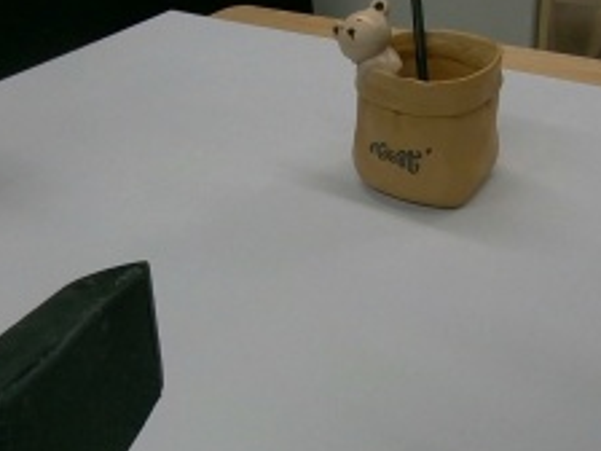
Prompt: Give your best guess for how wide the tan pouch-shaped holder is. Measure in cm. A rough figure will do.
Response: about 7 cm

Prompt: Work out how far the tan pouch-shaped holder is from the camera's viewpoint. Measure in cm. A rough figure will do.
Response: about 29 cm

